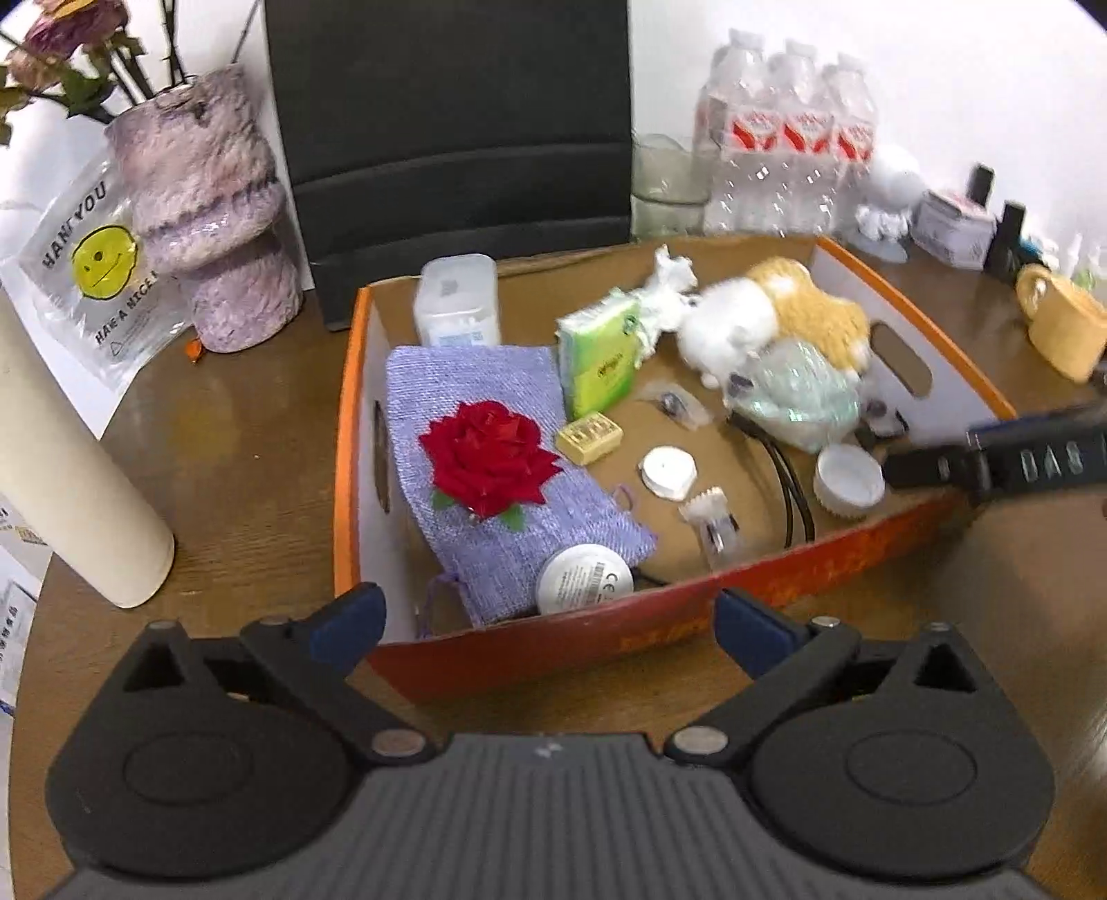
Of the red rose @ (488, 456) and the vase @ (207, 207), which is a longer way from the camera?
The vase.
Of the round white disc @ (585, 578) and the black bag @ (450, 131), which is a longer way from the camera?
The black bag.
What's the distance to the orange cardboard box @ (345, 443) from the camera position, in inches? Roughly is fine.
Roughly 8 inches.
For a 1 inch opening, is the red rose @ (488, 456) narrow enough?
Nope.
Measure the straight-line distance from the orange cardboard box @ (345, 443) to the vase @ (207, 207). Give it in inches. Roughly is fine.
Roughly 10 inches.
